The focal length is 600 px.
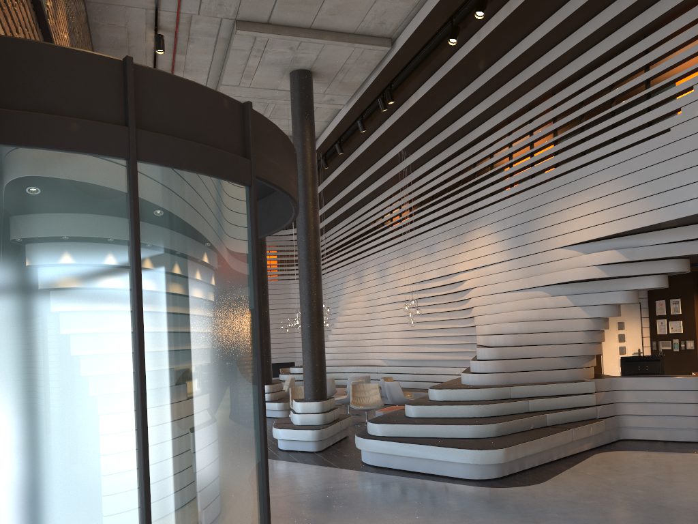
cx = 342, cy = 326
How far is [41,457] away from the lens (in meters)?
2.09

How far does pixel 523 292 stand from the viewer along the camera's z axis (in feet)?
32.3

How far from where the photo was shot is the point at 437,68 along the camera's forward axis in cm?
970

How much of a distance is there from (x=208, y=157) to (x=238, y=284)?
55 cm

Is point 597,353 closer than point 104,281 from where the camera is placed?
No

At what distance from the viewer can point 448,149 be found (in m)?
12.0

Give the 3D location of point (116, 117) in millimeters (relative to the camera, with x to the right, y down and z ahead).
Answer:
(-859, -799, 2287)

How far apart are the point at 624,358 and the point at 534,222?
2.50m

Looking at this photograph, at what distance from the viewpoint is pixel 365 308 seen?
1682cm

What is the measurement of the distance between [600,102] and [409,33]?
2.82m

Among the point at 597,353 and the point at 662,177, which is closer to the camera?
the point at 662,177

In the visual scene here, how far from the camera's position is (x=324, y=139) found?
12.9 m

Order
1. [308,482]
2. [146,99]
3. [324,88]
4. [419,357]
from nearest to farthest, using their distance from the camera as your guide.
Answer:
[146,99]
[308,482]
[324,88]
[419,357]

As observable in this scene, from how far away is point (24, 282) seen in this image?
209 centimetres

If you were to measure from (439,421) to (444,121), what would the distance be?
6.06 metres

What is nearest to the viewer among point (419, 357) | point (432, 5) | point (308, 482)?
point (308, 482)

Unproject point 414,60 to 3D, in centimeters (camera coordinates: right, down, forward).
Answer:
(116, -426, 961)

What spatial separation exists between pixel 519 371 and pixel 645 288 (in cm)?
209

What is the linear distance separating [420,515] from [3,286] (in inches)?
173

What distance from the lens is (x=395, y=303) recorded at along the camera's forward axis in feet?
49.5

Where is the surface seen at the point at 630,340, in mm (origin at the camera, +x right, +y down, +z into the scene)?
(5268, 238, 10961)

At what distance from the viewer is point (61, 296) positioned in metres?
2.14
